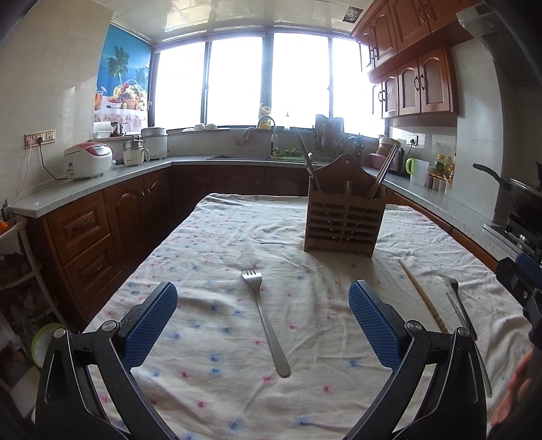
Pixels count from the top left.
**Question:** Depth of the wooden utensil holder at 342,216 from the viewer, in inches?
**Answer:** about 13.9 inches

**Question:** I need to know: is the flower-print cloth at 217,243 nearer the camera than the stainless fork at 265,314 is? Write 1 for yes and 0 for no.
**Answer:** 0

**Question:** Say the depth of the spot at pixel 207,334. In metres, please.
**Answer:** about 0.203 metres

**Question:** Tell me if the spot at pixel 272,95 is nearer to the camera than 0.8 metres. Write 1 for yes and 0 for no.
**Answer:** 0

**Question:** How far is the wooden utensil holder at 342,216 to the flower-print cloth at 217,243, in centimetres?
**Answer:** about 24.1 centimetres

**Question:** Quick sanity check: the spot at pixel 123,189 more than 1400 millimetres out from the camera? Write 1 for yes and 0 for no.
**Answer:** 0

